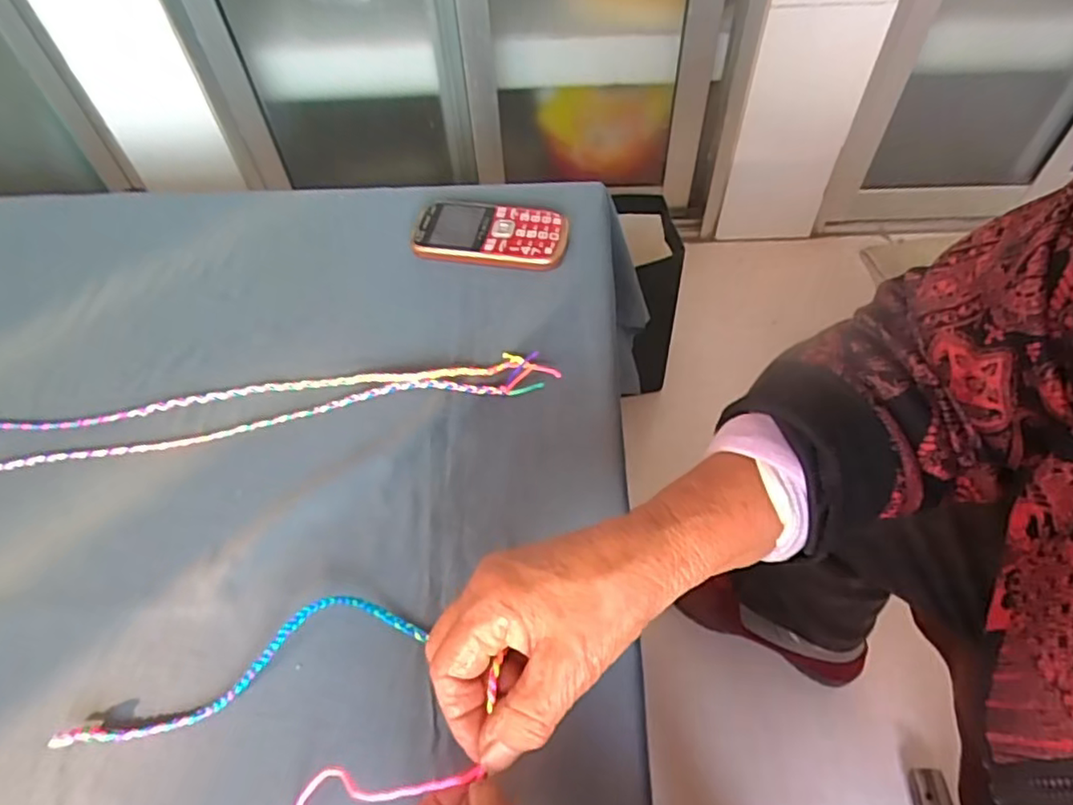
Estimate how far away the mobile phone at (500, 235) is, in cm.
52.8
